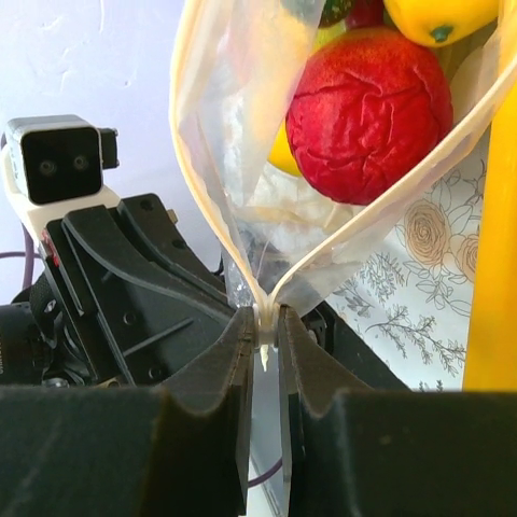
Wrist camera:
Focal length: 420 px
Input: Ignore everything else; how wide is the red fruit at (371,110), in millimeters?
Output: 59 mm
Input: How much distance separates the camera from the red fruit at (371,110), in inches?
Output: 5.6 in
